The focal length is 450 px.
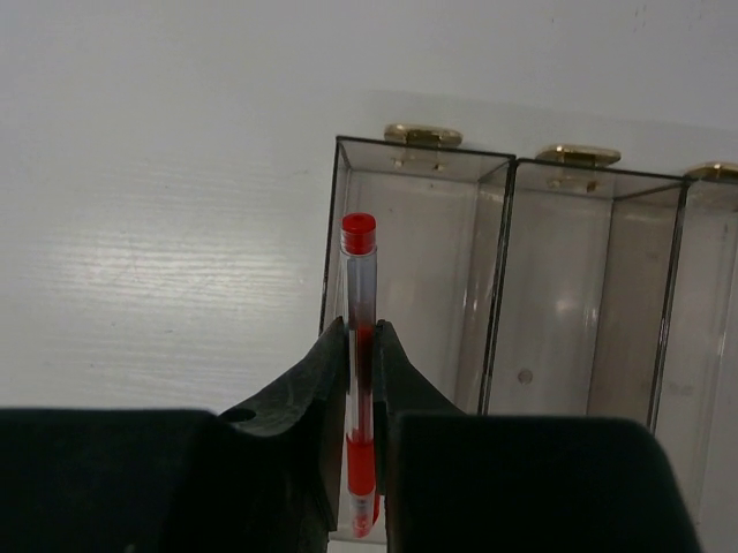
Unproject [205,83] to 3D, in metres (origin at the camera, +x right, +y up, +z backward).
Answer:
(-0.098, 0.107, -0.254)

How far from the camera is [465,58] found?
0.26 meters

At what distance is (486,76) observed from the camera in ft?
0.85

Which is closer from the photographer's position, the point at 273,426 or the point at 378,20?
the point at 273,426

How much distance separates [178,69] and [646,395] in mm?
334

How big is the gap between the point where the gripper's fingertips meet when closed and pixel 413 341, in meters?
0.12

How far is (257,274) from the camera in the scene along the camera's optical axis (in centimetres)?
26.0

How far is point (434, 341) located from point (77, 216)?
0.22 m

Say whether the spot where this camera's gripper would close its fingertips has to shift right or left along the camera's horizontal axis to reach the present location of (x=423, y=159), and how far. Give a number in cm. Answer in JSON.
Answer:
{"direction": "right", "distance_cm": 2.8}

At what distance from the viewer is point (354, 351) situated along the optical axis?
0.429 feet

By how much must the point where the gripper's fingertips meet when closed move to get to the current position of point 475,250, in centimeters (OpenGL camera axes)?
(6.2, 3.2, -11.2)

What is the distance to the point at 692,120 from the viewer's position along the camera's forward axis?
10.31 inches

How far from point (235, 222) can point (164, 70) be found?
0.310ft

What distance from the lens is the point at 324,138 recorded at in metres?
0.26

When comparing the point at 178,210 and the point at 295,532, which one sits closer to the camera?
the point at 295,532

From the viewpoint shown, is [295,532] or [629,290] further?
[629,290]

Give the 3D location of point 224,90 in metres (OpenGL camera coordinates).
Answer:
(-0.088, 0.104, -0.255)

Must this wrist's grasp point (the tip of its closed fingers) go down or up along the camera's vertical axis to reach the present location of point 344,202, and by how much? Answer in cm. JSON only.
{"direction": "up", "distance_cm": 6.0}

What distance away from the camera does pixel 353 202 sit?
258mm

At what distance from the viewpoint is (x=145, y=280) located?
0.26 meters

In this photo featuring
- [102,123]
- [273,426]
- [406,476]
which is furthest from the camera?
[102,123]

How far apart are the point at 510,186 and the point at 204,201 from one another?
0.17m

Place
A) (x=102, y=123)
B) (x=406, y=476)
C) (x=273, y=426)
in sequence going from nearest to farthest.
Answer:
(x=406, y=476)
(x=273, y=426)
(x=102, y=123)

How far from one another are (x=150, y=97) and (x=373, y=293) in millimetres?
211

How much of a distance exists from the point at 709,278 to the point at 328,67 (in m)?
0.26

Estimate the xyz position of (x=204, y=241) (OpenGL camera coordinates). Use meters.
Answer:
(-0.100, 0.018, -0.259)

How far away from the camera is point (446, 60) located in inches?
10.12
